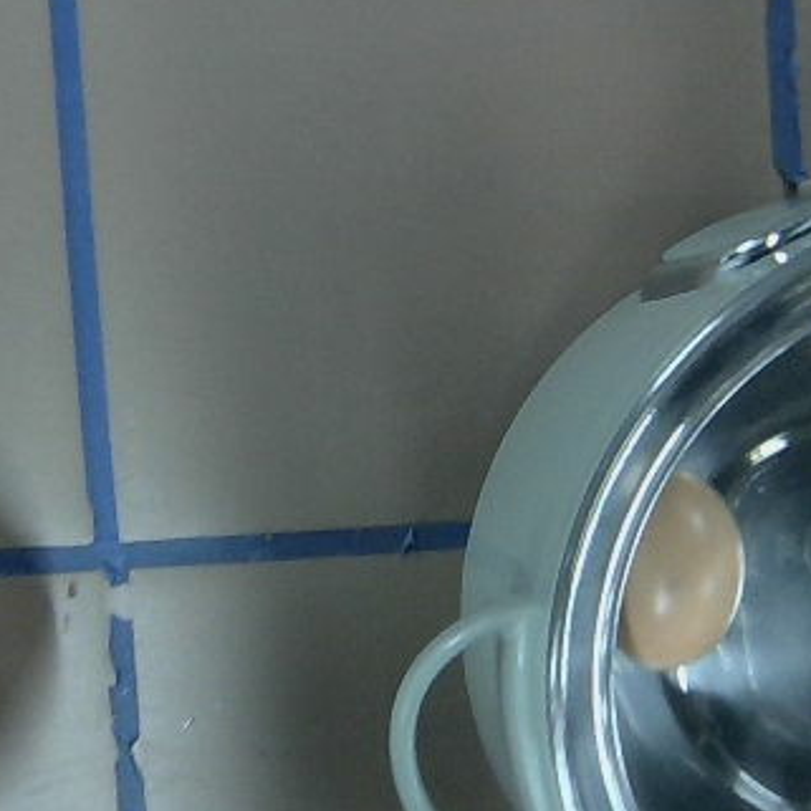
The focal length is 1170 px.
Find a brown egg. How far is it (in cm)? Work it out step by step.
Location: (680, 594)
Edges: (657, 668), (715, 493)
Apparent size = sqrt((715 - 657)^2 + (668 - 493)^2) = 184 px
True size ≈ 5.2 cm
Depth = focal length * true size / apparent size = 1170 * 5.2 / 184 = 33.1 cm
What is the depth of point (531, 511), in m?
0.318
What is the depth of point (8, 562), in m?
0.414
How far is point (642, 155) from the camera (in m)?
0.401
